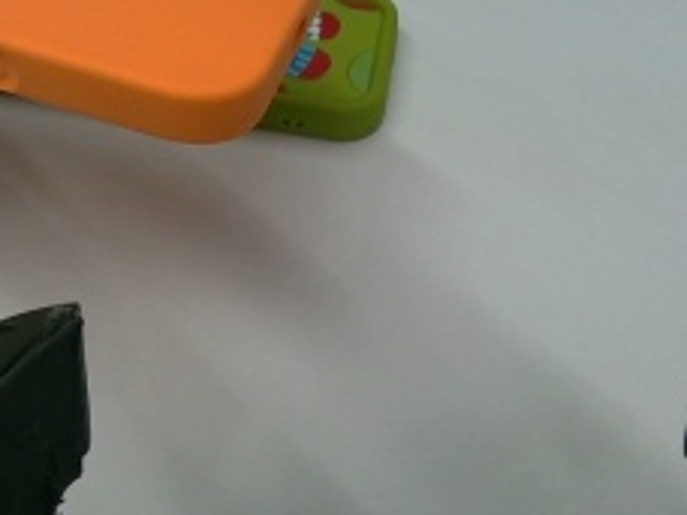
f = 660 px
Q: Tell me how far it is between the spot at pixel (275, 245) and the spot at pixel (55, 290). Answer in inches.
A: It comes to 2.5 in.
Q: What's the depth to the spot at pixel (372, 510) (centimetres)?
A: The camera is 14.7 cm from the spot at pixel (372, 510).
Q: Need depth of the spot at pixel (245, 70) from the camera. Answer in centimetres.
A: Around 11.7 cm.
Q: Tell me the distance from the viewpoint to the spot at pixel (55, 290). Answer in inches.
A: Roughly 7.0 in from the viewpoint.
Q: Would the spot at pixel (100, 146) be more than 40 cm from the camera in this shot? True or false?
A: False.
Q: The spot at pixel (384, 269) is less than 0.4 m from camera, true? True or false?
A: True.
